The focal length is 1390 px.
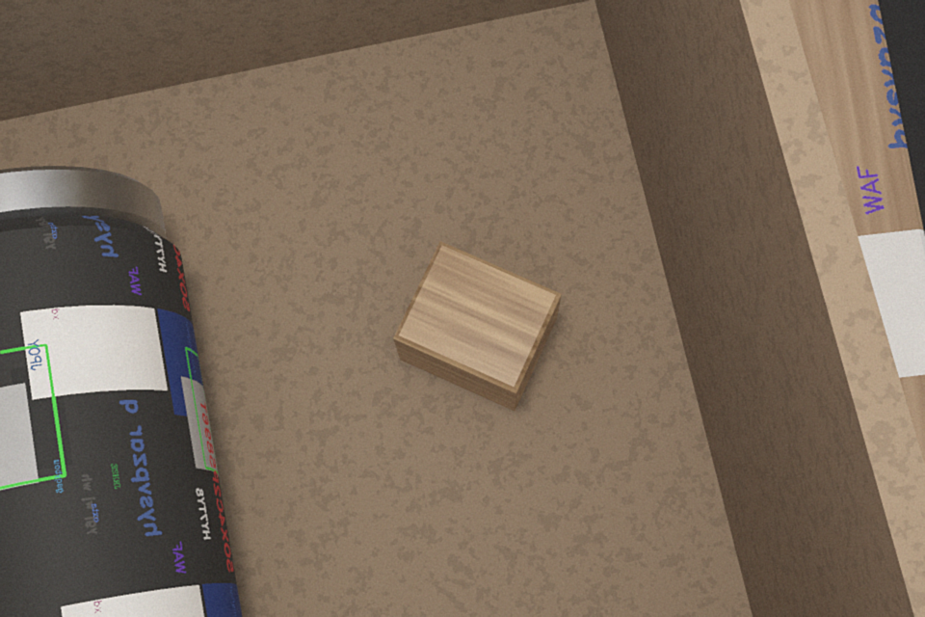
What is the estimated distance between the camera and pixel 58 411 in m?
0.362

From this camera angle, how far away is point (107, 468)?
36.3 cm

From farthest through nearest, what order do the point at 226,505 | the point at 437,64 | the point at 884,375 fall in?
the point at 437,64 → the point at 226,505 → the point at 884,375

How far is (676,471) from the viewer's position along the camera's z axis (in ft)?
1.448

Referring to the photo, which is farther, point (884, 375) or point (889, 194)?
point (889, 194)

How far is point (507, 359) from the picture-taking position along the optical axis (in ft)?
1.365

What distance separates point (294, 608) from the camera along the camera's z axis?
0.434 meters

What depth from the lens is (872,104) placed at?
47.2cm

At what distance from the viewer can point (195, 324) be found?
45.6cm

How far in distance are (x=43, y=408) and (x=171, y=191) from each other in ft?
0.410

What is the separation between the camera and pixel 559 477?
44.2cm

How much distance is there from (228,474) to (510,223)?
0.403 feet

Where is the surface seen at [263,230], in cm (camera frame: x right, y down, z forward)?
(-6.6, -2.6, 46.3)

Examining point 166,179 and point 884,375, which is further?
point 166,179

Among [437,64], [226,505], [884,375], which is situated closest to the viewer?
[884,375]

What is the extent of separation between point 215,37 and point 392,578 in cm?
18.2

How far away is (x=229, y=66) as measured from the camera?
471mm

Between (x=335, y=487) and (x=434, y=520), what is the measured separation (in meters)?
0.033

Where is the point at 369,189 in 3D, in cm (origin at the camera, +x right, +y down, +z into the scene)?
(-3.1, -4.0, 46.6)

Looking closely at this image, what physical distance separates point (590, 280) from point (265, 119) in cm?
12.3

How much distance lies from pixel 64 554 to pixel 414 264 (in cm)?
15.7

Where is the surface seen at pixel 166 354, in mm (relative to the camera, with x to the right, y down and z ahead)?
(-83, 13, 388)

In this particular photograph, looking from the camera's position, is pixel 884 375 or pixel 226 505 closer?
pixel 884 375
